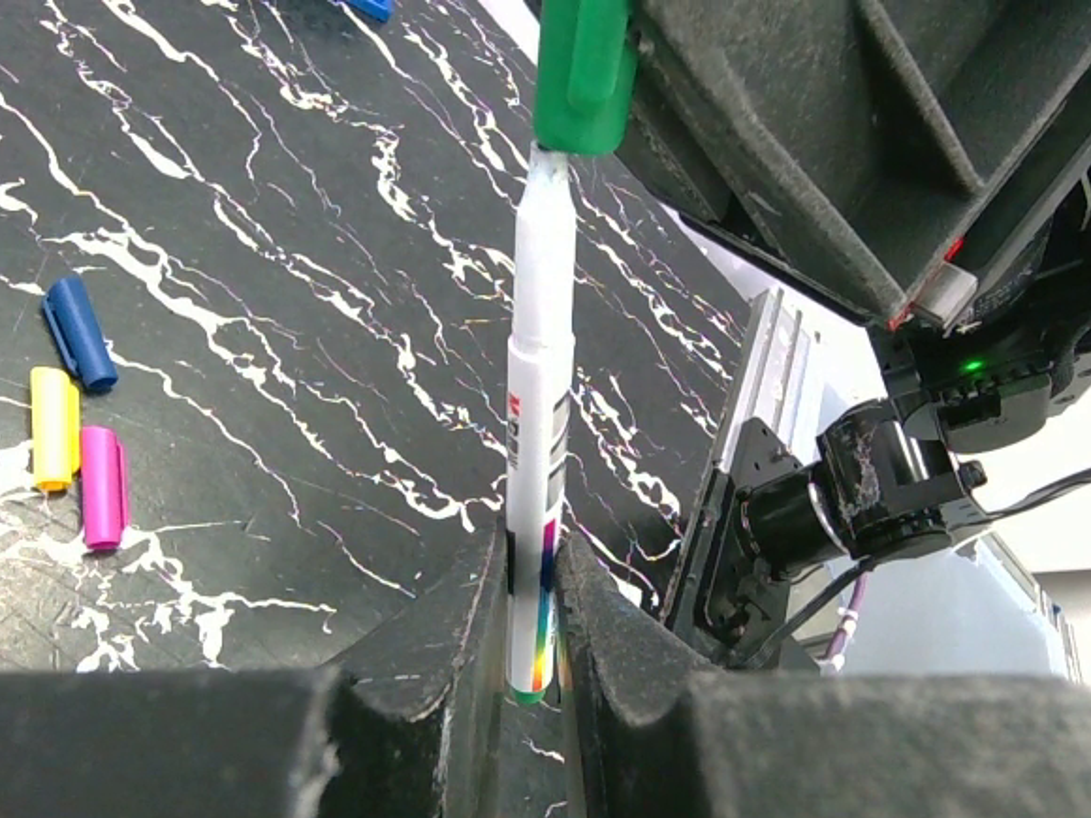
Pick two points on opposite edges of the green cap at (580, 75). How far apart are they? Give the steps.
Physical size ≈ 1.0 cm
Edges: (539, 73), (633, 79)
Size in the image = √((633 - 539)² + (79 - 73)²) = 94 px
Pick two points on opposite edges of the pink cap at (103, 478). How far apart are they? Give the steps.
Physical size ≈ 4.3 cm
Edges: (101, 426), (107, 549)
Size in the image = √((107 - 101)² + (549 - 426)²) = 123 px
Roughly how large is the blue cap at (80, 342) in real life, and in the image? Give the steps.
Physical size ≈ 4.3 cm
Edges: (57, 280), (98, 391)
Size in the image = √((98 - 57)² + (391 - 280)²) = 118 px
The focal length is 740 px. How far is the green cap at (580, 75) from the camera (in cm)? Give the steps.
Depth = focal length · physical size / size in the image = 740 · 1.0 / 94 = 7.9 cm
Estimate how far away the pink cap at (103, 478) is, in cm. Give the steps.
Depth = focal length · physical size / size in the image = 740 · 4.3 / 123 = 25.9 cm
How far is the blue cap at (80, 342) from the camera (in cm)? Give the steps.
Depth = focal length · physical size / size in the image = 740 · 4.3 / 118 = 27.0 cm
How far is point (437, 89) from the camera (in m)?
0.481
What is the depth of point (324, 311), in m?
0.350
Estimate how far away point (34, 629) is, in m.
0.227
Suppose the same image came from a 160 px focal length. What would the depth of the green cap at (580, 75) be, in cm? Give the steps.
Depth = focal length · physical size / size in the image = 160 · 1.0 / 94 = 1.7 cm
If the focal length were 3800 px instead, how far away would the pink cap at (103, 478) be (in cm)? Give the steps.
Depth = focal length · physical size / size in the image = 3800 · 4.3 / 123 = 132.8 cm
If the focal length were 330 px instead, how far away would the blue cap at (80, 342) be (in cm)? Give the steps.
Depth = focal length · physical size / size in the image = 330 · 4.3 / 118 = 12.0 cm
